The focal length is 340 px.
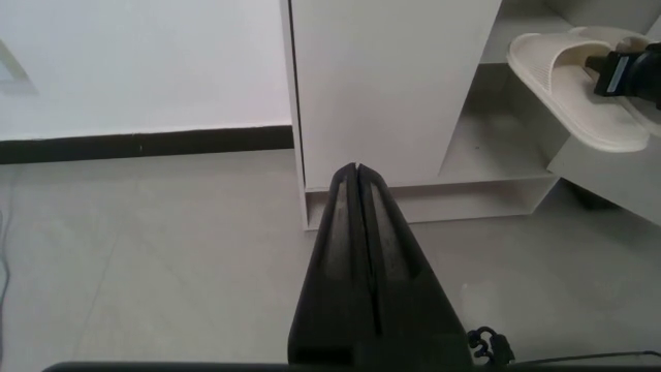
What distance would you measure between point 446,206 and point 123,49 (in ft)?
1.910

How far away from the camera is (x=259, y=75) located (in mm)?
559

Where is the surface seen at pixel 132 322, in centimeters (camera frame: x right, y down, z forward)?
(-27.7, 19.0, 47.7)

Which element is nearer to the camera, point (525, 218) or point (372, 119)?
point (372, 119)

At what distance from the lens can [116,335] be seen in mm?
467

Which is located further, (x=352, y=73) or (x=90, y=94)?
(x=90, y=94)

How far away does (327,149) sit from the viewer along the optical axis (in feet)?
1.384

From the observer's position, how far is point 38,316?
0.483 m

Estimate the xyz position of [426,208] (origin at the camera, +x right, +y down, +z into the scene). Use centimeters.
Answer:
(17.3, 3.2, 58.8)

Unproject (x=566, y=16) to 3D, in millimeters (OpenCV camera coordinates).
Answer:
(330, -239, 455)

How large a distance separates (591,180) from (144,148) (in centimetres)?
72.9

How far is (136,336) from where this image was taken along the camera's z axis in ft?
1.530

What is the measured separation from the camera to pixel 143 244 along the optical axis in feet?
1.804

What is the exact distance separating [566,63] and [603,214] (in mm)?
428

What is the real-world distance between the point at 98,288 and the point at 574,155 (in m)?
0.717

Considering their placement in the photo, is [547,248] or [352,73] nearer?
[352,73]

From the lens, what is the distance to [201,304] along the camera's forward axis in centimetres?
49.3

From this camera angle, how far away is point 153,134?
61.7 centimetres

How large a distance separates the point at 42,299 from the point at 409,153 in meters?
0.574

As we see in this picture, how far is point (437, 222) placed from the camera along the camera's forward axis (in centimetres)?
59.3

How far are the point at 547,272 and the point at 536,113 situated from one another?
258mm
